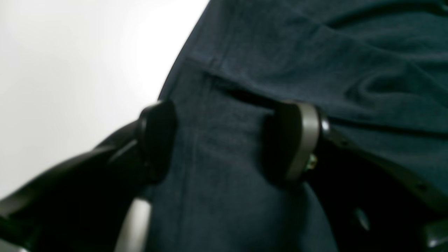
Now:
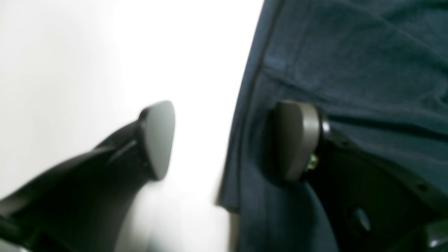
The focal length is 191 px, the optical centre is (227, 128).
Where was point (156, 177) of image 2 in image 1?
on the gripper
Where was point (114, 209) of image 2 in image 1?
on the gripper
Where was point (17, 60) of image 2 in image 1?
out of view
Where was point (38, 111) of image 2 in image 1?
out of view
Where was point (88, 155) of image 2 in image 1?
on the gripper
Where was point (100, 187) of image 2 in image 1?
on the gripper
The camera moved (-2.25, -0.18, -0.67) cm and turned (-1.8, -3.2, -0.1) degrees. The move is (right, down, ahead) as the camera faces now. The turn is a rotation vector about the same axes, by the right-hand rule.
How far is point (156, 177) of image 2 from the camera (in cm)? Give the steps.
In image 1: it moves with the camera, so can't triangulate
Estimated depth ≈ 9.0 cm
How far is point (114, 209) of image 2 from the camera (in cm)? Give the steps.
In image 1: it moves with the camera, so can't triangulate
Estimated depth ≈ 7.0 cm
